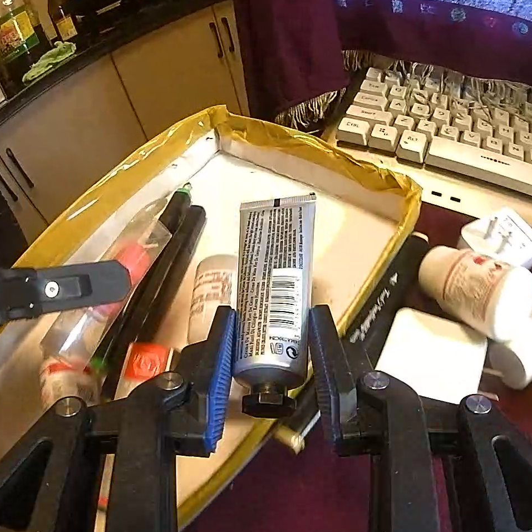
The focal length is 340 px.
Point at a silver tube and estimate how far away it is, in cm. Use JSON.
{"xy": [277, 285], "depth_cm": 12.1}
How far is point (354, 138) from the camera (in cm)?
25.9
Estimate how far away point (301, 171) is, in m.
0.247
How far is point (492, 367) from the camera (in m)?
0.134
